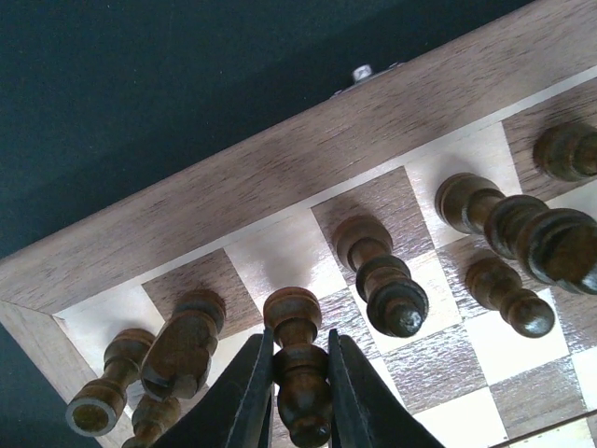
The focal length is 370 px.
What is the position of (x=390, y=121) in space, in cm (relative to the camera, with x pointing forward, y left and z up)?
(10.5, -2.6, 3.0)

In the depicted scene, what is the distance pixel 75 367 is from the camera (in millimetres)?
128

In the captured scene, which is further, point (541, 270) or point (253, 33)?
point (253, 33)

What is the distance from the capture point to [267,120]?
128mm

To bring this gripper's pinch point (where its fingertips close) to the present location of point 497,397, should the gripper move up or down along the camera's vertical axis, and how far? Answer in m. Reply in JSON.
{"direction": "down", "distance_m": 0.031}

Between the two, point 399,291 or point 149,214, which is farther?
point 149,214

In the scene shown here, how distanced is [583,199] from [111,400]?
5.94 inches

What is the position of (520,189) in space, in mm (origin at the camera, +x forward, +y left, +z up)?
(111, -68, 11)

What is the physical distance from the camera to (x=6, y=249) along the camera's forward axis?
14.1 centimetres

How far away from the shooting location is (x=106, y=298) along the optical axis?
12.0 cm

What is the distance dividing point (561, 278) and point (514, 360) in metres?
0.081

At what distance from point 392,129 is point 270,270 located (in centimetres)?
5.7

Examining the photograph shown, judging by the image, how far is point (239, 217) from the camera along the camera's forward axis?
113 mm

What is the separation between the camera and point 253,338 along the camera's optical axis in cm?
8.6

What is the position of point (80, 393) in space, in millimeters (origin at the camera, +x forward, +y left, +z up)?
(98, 60, -45)

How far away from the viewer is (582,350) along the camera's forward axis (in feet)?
0.423

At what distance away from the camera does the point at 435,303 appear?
123 millimetres

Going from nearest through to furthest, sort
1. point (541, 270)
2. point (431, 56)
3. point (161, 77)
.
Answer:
point (541, 270)
point (431, 56)
point (161, 77)

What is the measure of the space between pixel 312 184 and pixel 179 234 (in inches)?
1.74

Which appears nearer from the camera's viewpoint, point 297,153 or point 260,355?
point 260,355

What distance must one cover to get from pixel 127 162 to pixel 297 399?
0.102 m

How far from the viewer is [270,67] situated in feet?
0.402

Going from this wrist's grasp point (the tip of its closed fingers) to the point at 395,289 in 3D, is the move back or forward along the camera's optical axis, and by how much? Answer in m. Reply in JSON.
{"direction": "back", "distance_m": 0.023}

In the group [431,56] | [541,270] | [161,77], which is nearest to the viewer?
[541,270]

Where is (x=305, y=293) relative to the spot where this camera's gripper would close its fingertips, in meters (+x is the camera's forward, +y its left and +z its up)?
(0.011, -0.001, 0.013)

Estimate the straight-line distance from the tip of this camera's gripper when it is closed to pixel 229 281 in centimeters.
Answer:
3.7

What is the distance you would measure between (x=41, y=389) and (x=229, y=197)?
0.134m
